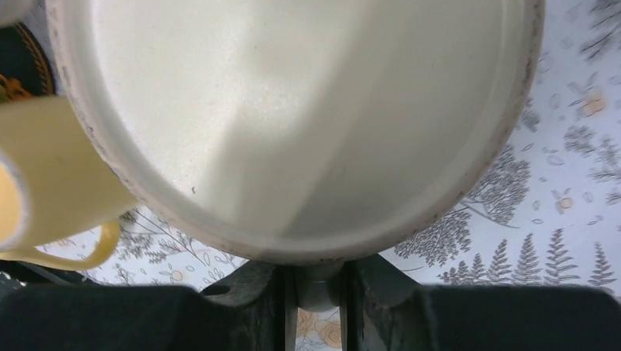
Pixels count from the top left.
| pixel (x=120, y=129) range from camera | 0.08 m |
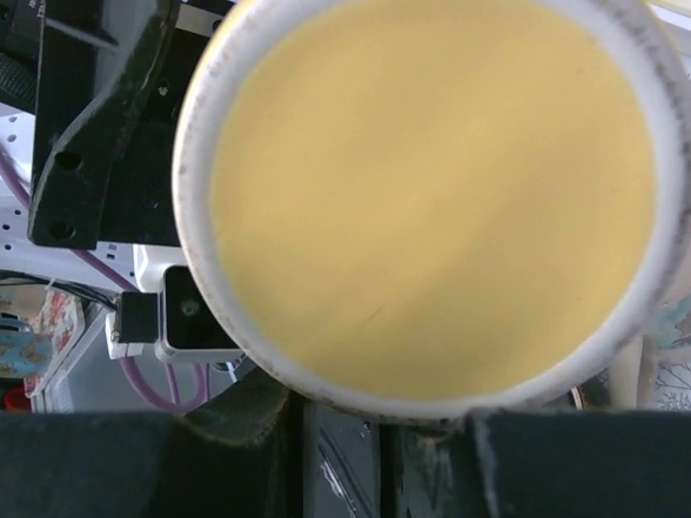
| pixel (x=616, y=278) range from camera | 0.07 m |
